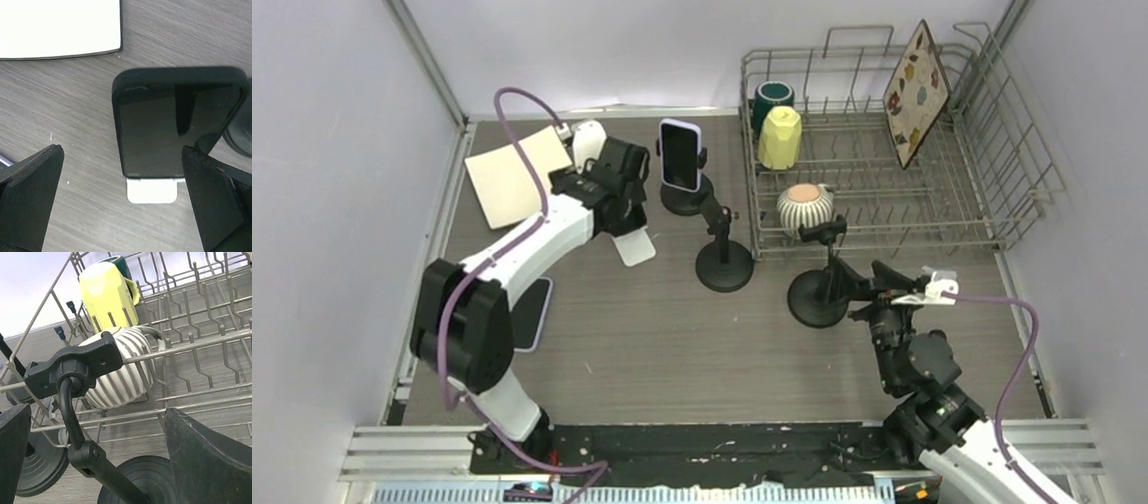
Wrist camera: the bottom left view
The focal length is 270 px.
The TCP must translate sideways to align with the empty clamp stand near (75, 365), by 15 mm left.
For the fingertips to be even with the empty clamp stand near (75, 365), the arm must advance 52 mm.
